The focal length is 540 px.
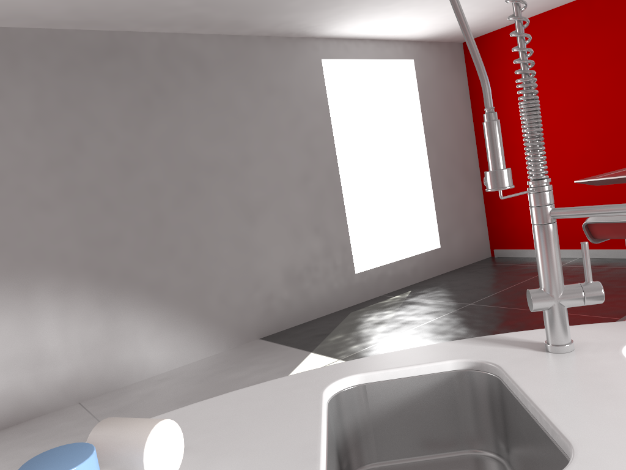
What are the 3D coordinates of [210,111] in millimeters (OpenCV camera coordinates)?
(-845, -1022, 4476)

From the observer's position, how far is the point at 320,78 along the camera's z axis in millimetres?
5167

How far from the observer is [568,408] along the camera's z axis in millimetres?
765

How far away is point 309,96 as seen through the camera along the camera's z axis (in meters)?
5.08

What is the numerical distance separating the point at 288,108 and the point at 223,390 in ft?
8.53

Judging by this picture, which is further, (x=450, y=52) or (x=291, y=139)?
(x=450, y=52)

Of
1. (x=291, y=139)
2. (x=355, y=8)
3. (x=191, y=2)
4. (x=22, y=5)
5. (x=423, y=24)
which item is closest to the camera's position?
(x=22, y=5)

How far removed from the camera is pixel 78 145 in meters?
3.86

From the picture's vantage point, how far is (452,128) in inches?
248

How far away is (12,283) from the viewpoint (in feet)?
11.8

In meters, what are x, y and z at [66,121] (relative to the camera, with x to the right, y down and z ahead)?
(-1.73, -0.80, 3.81)

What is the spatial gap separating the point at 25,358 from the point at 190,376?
43.5 inches

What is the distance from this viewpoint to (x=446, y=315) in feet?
14.7

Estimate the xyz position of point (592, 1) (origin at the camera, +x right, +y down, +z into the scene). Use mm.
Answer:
(2697, -2254, 5239)

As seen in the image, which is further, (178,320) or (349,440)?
(178,320)

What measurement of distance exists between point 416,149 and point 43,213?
397 cm

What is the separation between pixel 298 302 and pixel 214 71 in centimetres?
213

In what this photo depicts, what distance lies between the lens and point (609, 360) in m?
0.91

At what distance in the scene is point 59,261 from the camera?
12.4ft

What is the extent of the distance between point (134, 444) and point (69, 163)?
11.7 feet

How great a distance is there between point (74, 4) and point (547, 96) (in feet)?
15.2

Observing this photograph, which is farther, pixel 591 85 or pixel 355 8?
pixel 591 85

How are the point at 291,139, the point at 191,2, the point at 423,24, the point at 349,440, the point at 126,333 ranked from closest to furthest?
the point at 349,440 → the point at 191,2 → the point at 126,333 → the point at 291,139 → the point at 423,24
